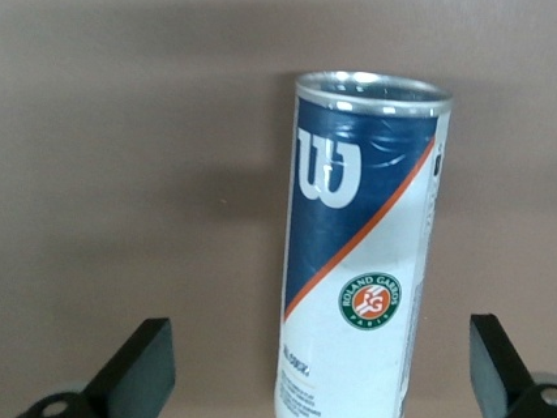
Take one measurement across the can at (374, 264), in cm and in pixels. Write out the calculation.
Physical span ≈ 6.9 cm
Edges: (285, 258), (425, 268)
Apparent span = √((425 - 285)² + (268 - 258)²) = 140 px
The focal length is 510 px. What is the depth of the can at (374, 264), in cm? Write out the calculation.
Depth = focal length × physical span / apparent span = 510 × 6.9 / 140 = 25.1 cm
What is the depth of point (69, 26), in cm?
26.5
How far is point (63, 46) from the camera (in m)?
0.27
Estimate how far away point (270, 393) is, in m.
0.33
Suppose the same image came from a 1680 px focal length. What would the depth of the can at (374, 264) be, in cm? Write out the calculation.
Depth = focal length × physical span / apparent span = 1680 × 6.9 / 140 = 82.8 cm
